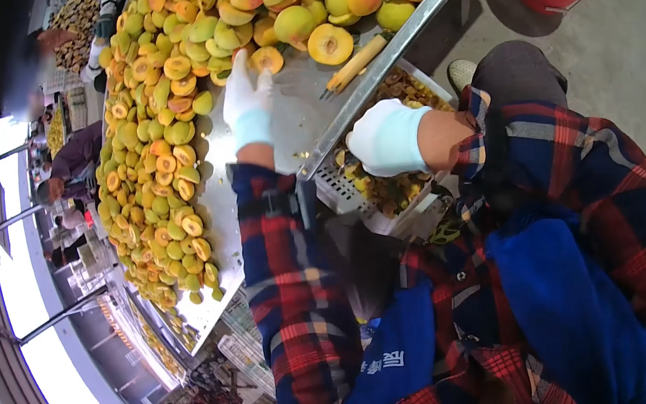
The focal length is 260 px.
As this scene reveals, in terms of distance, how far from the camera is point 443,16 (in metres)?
0.544

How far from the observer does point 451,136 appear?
8.47 inches

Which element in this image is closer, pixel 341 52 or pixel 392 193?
pixel 341 52

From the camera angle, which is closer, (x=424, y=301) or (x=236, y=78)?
(x=424, y=301)

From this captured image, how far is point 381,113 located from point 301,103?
0.203m

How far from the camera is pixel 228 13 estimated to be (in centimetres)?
29.6

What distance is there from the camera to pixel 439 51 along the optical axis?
1.966ft

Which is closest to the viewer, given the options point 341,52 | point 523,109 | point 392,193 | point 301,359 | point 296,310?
point 523,109

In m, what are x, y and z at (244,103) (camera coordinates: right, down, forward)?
(-0.112, -0.137, 0.343)

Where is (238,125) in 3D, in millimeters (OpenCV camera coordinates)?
(-124, -109, 358)

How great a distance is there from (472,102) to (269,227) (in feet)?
0.860

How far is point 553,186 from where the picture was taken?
167 millimetres

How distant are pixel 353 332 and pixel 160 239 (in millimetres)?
701

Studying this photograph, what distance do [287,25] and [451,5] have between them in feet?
1.799

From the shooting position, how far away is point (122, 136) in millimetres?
625

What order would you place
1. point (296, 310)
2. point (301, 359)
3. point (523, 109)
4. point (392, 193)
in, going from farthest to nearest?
point (392, 193) > point (296, 310) > point (301, 359) > point (523, 109)

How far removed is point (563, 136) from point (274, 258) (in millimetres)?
330

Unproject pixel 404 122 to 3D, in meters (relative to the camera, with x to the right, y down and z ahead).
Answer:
(0.080, -0.079, 0.244)

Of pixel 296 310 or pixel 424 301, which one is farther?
pixel 296 310

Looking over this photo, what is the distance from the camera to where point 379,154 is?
273 mm

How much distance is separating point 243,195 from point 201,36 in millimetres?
297

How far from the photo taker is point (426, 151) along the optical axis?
22.7 cm

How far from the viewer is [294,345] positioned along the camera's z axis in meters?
0.242
